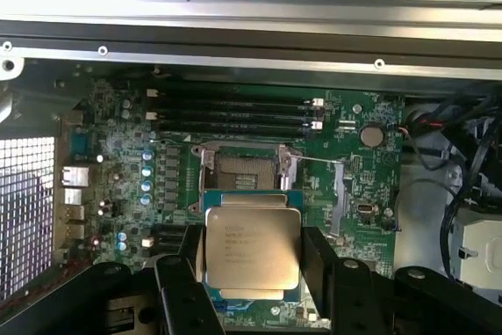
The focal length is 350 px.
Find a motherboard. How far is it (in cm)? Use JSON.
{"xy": [167, 154], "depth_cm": 32.4}
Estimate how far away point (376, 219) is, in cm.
32.3
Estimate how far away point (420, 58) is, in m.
0.170
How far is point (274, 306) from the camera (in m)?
0.330
